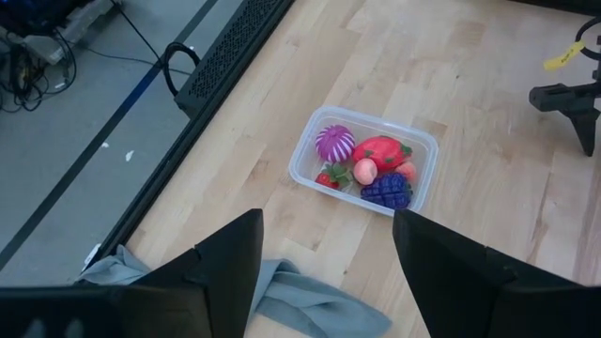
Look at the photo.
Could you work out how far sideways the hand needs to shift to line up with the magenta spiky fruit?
right: 3.3 centimeters
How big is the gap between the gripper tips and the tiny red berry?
29.5 centimeters
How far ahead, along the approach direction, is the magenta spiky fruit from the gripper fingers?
30.5 centimeters
